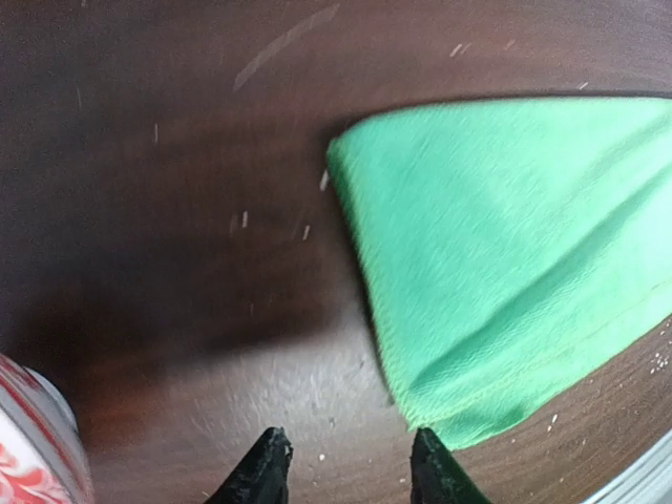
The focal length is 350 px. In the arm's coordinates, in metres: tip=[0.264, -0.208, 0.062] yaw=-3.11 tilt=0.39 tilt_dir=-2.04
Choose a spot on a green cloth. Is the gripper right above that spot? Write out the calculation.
Green cloth: at (509, 219)
Where the gripper would land: (324, 375)
Error right in the image ≈ 0.085 m
Error up in the image ≈ 0.068 m
Image right, in the arm's axes = (cos(yaw), sin(yaw)) = (cos(-3.11), sin(-3.11)) = (-1.000, -0.032)
Image up, in the arm's axes = (-sin(yaw), cos(yaw)) = (0.032, -1.000)
Move = error right × image right + error up × image up = 0.085 × (-1.000, -0.032) + 0.068 × (0.032, -1.000) = (-0.083, -0.071) m
New position = tip + move = (0.264, -0.208) + (-0.083, -0.071) = (0.181, -0.279) m
Distance to move = √((-0.083)² + (-0.071)²) = 0.109 m
Lined up (within 0.02 m)? 0.109 ≥ 0.02, so no
